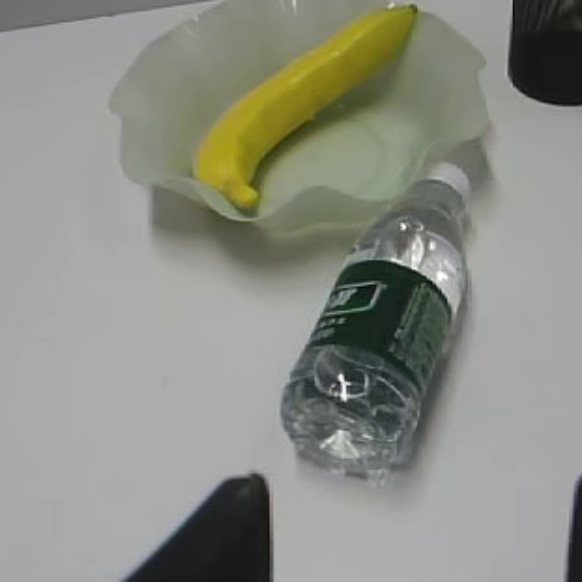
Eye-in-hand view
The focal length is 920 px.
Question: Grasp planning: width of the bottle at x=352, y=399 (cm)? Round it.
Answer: 6 cm

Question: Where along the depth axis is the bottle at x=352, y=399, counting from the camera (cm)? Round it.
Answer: 38 cm

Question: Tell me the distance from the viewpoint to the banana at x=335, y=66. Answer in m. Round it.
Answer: 0.56 m

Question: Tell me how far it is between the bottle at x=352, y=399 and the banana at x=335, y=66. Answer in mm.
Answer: 256 mm

